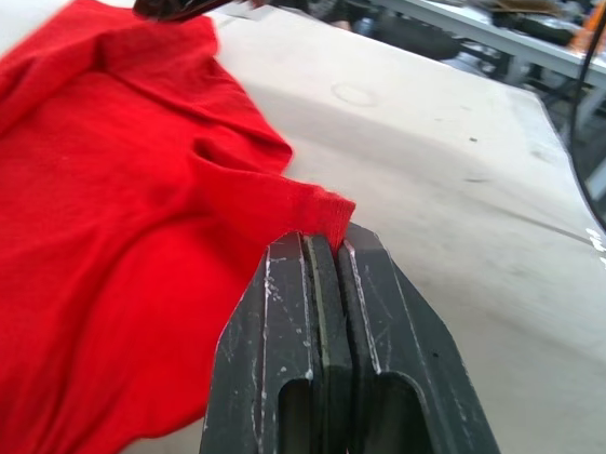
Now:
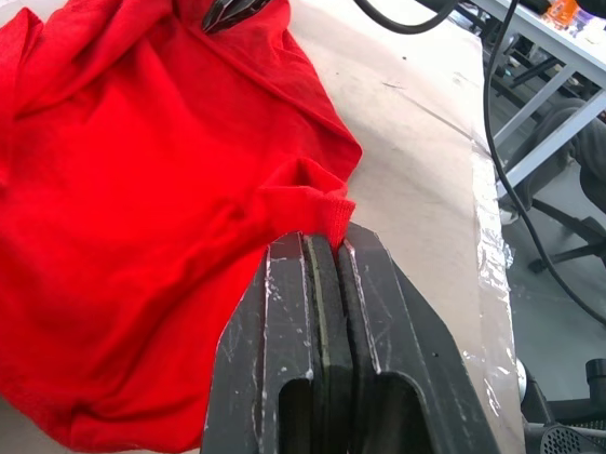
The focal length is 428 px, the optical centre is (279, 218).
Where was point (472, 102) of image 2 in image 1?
[564, 177]
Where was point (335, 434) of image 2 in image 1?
on the gripper
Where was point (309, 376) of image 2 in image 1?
on the gripper
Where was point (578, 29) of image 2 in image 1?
out of view
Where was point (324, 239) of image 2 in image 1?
on the gripper
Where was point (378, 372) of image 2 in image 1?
on the gripper
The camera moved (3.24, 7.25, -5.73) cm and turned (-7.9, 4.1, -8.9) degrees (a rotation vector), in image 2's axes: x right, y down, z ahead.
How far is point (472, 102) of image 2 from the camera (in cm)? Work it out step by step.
Match in image 1: (564, 177)
Lens distortion: small
Without the rotation = (564, 177) rotated by (7.9, -4.1, 8.9) degrees = (533, 161)
Disparity in x = 533 − 472 = 61 px
Pixels from centre = 533 − 279 = 254 px
Depth = (focal length × move right − pixels from centre × move ahead) / disparity = (428 × 3.24 − 254 × (-5.73)) / 61 = (1386.72 − (-1455.42)) / 61 = 2842.14 / 61 = 46.6 cm
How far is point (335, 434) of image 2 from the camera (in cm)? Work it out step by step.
Match in image 1: it moves with the camera, so can't triangulate
Estimated depth ≈ 6.1 cm
